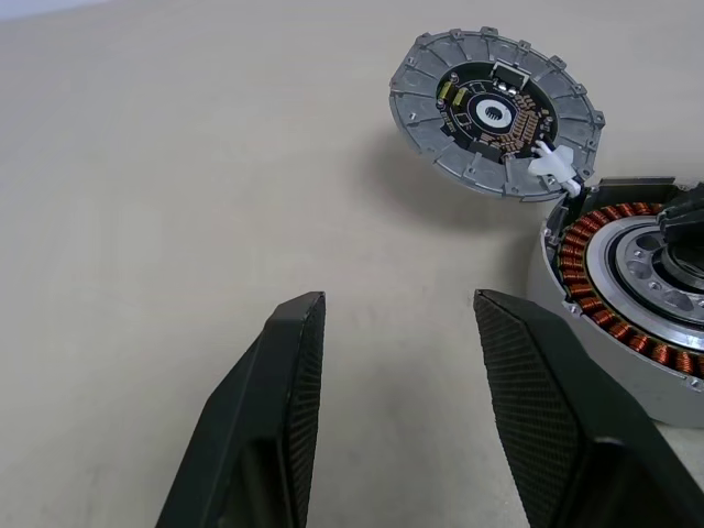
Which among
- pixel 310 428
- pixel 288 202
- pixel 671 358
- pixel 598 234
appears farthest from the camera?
pixel 288 202

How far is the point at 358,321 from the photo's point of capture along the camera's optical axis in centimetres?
15.9

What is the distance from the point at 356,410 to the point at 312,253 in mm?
71

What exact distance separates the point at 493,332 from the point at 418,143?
0.269 ft

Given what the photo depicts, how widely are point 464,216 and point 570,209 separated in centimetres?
4.5

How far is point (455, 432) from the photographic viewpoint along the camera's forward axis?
0.425 ft

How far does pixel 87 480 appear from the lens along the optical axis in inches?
5.04

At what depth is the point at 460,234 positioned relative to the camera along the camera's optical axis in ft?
0.608

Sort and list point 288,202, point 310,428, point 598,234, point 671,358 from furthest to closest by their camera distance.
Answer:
point 288,202 > point 598,234 > point 671,358 > point 310,428

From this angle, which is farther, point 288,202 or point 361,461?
point 288,202

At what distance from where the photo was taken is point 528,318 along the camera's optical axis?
0.082m

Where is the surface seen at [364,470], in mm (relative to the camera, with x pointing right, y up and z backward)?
(3, -58, -123)

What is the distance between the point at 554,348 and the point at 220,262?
14.1 centimetres

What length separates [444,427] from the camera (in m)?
0.131

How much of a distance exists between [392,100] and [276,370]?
131 millimetres

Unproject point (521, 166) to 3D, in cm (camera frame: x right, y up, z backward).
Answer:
(6.3, 3.7, -16.1)

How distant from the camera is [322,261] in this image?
179 mm

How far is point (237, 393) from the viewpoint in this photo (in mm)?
69

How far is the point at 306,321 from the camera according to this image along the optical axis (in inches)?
3.32

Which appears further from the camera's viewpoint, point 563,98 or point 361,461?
point 563,98

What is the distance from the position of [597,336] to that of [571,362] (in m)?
0.058

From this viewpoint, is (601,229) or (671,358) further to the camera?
(601,229)

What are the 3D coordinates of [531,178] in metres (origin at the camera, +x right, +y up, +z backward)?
(0.066, 0.032, -0.159)
